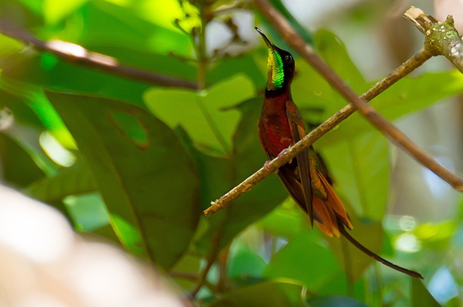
The distance separating the hummingbird @ column 305, row 162 and the thin twig @ column 317, row 132 is roughly 4.8 cm.
The distance separating the point at column 246, row 135 and the point at column 288, row 134 is roughly 16.8 cm.
The distance separating the point at column 321, row 203 and the point at column 44, row 231 is roughly 19.7 cm.
With the thin twig @ column 317, row 132 set to zero depth, the point at column 321, row 203 sits at 6.8 cm.
From the look of it, the hummingbird @ column 305, row 162 is 42.2 cm from the camera.
The nearer to the camera, of the point at column 246, row 135 and the point at column 44, row 231, is the point at column 44, row 231.
The depth at the point at column 288, row 134 is 45.4 cm.
